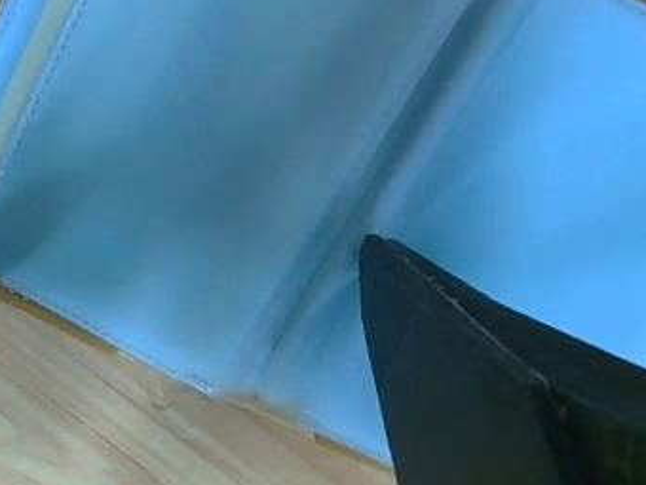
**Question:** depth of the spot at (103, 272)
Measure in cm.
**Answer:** roughly 14.4 cm

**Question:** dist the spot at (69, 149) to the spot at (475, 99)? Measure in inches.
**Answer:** roughly 2.7 in

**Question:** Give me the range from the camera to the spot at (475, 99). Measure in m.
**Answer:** roughly 0.140 m

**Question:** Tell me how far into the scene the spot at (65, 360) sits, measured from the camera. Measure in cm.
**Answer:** roughly 15.9 cm

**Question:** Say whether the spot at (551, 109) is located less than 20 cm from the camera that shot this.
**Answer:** yes

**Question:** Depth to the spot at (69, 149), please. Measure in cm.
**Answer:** roughly 13.4 cm

